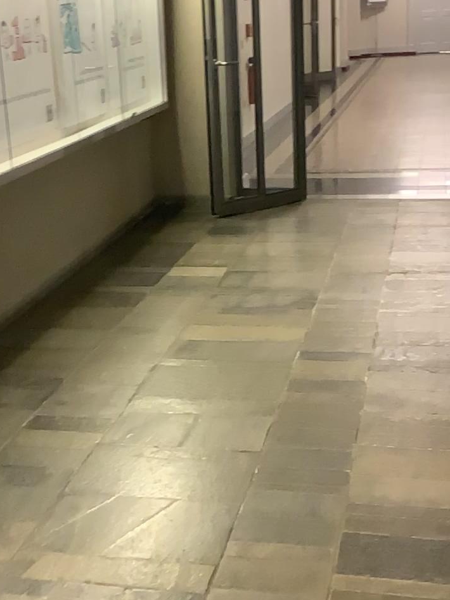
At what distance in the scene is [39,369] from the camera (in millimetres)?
4301

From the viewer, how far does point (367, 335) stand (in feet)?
14.9

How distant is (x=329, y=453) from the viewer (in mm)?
3396

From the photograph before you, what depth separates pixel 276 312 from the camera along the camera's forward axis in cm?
488

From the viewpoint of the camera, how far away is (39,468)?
11.1ft

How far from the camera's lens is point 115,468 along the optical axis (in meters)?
3.35

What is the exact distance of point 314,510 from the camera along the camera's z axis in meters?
3.03

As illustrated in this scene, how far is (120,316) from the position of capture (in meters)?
4.91

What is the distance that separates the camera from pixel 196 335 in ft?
15.1

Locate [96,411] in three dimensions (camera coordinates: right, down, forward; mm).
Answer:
(-486, 420, 3818)
